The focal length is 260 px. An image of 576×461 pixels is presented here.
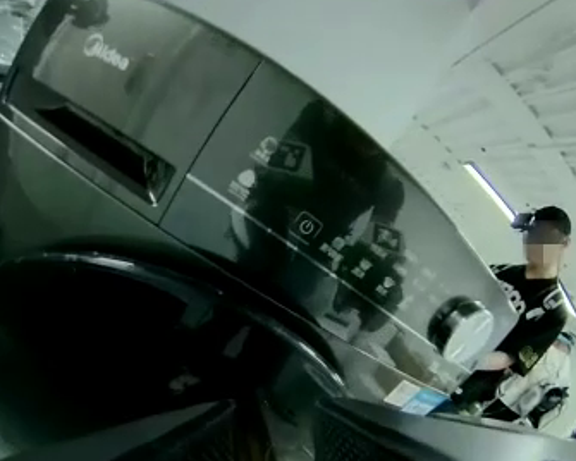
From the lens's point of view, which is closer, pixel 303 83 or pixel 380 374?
pixel 303 83

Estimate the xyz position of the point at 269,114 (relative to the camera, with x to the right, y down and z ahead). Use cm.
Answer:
(-1.1, -7.3, 16.0)

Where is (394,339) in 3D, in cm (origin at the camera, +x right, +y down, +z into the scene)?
(9.7, 9.5, 21.2)

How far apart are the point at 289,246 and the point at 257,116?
0.289 ft

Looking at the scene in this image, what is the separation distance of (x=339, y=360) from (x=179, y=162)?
20.4cm

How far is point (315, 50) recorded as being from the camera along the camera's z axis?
1034mm

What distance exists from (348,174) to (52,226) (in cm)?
22.8

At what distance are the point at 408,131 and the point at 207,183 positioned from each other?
14.386 feet

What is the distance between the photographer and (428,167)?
157.26 inches

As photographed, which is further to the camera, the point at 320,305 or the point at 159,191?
the point at 320,305

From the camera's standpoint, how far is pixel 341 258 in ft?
0.608

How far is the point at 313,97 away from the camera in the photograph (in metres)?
0.160

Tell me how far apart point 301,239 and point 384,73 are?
1340 mm

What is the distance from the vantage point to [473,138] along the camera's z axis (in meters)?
2.774

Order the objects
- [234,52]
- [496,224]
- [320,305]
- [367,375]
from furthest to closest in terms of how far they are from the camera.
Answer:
[496,224] > [367,375] > [320,305] > [234,52]

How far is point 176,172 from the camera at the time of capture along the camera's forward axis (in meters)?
0.163

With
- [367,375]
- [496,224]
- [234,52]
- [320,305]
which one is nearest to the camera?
[234,52]

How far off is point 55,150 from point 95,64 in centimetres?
6.9

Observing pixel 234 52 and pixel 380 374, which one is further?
pixel 380 374

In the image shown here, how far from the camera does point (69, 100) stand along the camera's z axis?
0.149 m

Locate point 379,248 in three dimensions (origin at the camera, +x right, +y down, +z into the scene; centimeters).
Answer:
(6.7, 1.2, 18.7)

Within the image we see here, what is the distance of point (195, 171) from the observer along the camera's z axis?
0.164m

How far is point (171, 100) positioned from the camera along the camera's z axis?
154 mm
